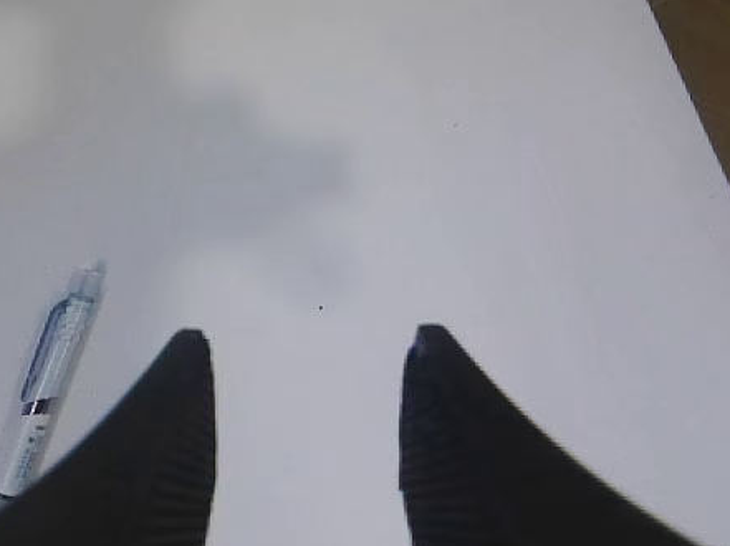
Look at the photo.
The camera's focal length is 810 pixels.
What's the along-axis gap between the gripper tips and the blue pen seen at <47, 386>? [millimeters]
Around 176 mm
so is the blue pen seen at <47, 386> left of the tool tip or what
Yes
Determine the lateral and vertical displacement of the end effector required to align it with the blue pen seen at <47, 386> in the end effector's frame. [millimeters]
Left by 104 mm, then down by 144 mm
